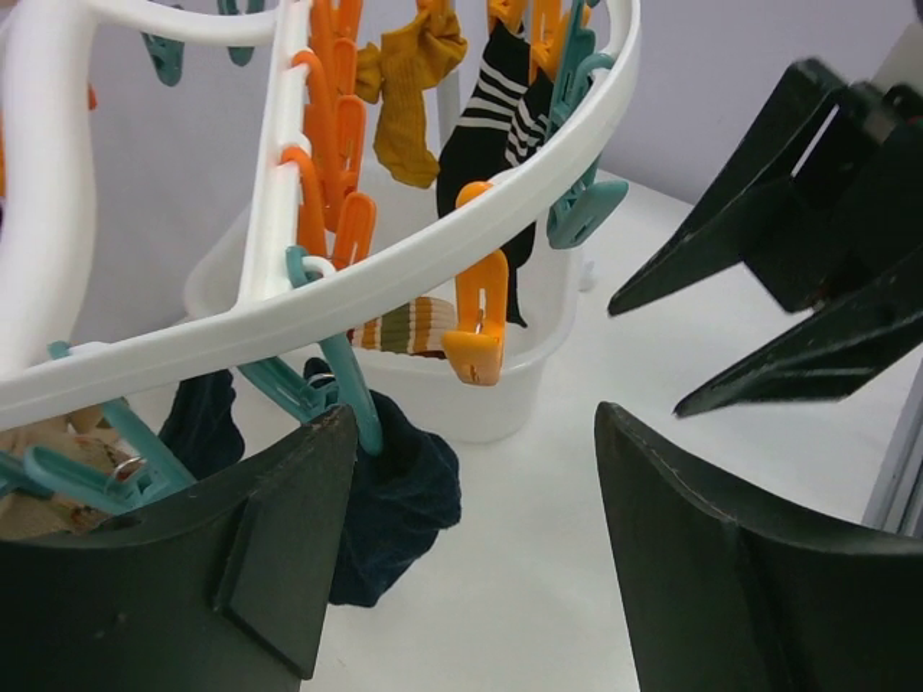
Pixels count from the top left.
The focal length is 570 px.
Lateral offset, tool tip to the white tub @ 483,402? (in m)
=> 0.010 meters to the right.
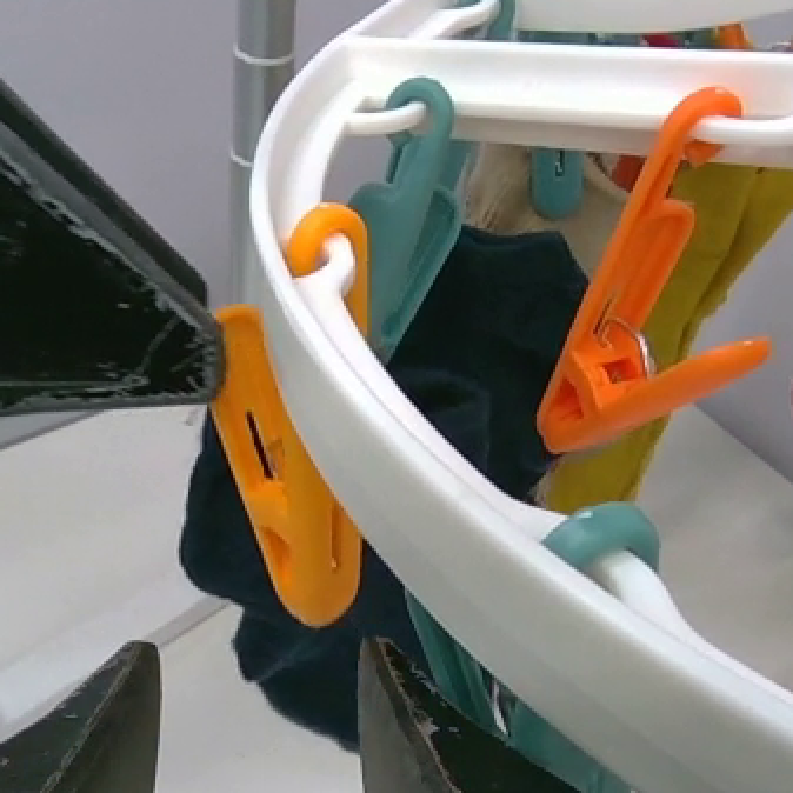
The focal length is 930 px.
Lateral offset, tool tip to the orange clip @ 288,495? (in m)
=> 0.005 meters to the right.
